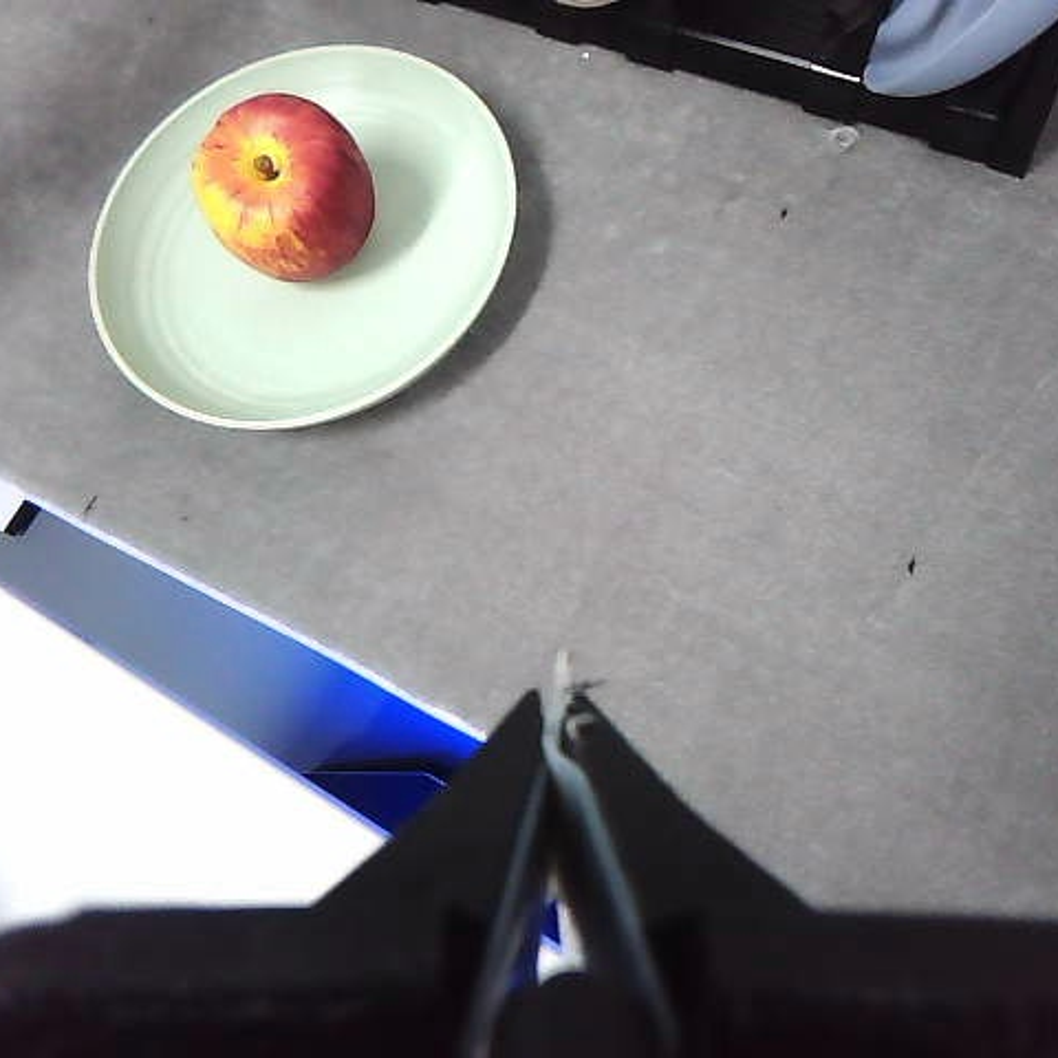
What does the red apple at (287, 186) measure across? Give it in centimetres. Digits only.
6.9
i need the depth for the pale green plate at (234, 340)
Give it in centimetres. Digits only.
45.5
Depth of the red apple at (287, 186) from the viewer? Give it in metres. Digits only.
0.402
